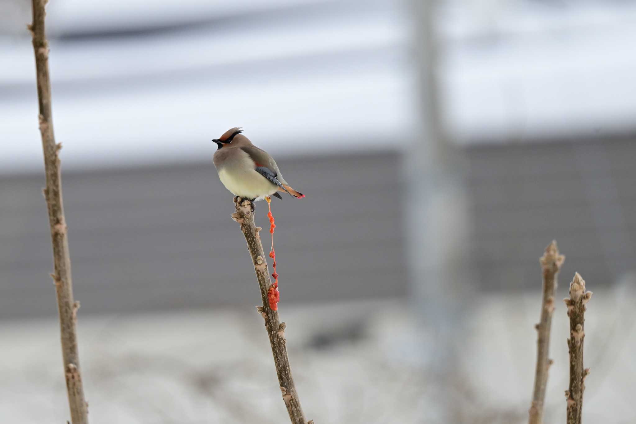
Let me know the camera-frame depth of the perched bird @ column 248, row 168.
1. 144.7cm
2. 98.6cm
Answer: 1
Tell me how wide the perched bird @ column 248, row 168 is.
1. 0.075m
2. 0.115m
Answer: 1
